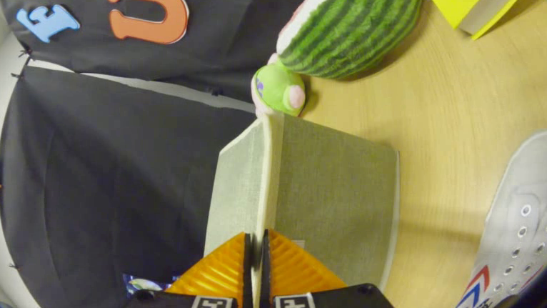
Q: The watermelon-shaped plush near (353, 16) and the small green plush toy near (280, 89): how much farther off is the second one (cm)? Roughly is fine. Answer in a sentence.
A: The extra depth of the small green plush toy near (280, 89) over the watermelon-shaped plush near (353, 16) is 23 cm.
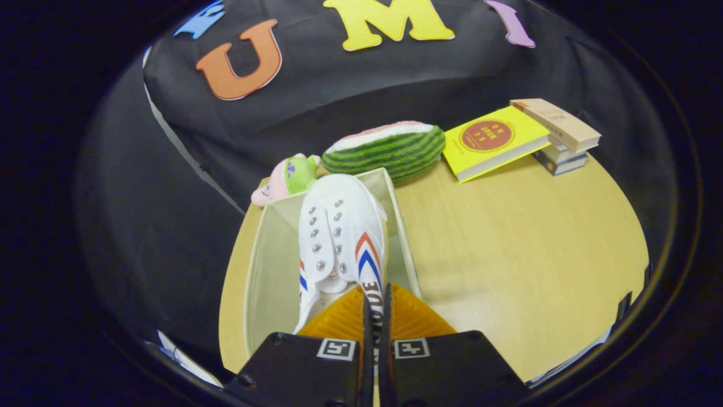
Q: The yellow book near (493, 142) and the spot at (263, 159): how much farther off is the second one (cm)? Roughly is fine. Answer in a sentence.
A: The extra depth of the spot at (263, 159) over the yellow book near (493, 142) is 38 cm.
